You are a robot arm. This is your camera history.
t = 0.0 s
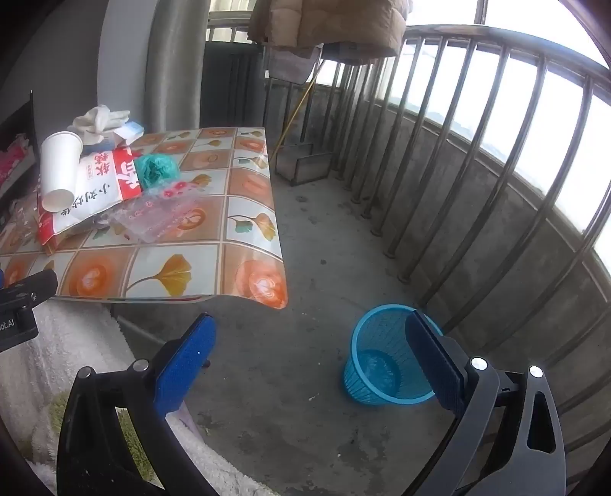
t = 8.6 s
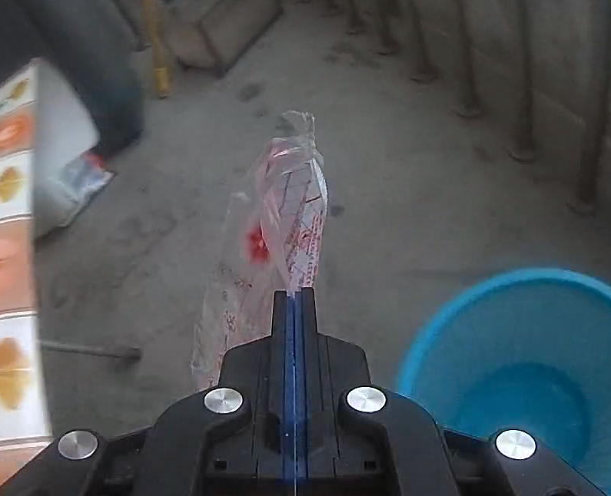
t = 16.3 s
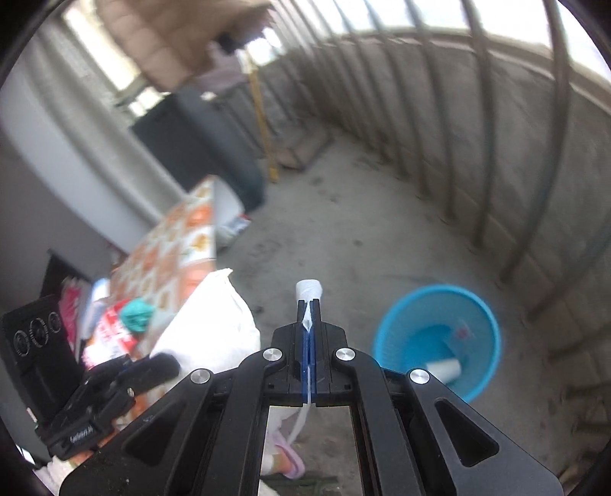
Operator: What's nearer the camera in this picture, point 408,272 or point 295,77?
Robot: point 408,272
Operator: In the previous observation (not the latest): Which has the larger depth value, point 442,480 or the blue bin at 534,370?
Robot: the blue bin at 534,370
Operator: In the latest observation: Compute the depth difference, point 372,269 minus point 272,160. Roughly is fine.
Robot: -51 centimeters
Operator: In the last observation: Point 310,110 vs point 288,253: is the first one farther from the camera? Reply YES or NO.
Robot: YES
